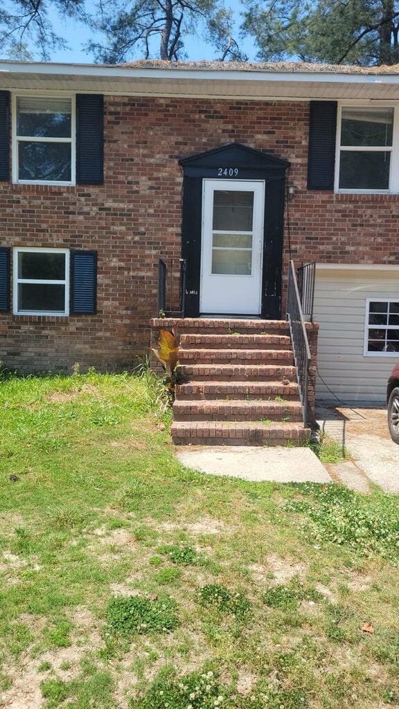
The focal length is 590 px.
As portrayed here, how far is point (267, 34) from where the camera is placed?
76.2ft

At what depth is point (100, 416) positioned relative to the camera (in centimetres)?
684

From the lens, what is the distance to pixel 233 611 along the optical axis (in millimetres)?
3088

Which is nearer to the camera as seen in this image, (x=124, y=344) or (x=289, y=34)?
(x=124, y=344)

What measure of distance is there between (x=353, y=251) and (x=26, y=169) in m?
5.49

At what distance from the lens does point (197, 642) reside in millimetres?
2840

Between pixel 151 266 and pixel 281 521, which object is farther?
pixel 151 266

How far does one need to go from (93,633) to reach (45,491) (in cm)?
188

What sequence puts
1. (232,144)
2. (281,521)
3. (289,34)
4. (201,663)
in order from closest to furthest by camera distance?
(201,663) → (281,521) → (232,144) → (289,34)

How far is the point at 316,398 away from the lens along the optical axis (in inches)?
386

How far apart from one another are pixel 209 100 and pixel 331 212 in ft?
8.58

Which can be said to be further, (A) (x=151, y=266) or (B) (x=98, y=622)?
(A) (x=151, y=266)

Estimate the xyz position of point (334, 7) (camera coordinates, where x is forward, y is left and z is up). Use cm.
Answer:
(2083, -477, 1221)

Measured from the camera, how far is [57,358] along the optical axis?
9641 mm

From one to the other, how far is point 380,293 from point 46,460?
664cm

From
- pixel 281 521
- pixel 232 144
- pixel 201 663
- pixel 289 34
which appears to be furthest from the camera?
pixel 289 34

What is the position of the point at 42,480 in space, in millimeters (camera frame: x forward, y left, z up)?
(4867, 1292, -1035)

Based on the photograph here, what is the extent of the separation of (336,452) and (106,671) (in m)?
4.14

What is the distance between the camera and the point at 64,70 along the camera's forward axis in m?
8.64

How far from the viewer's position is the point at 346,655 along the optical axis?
2.79 m

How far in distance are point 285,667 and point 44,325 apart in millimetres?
7783

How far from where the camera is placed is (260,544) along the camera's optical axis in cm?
383

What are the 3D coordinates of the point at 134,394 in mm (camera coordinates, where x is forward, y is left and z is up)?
(7902, 875, -532)
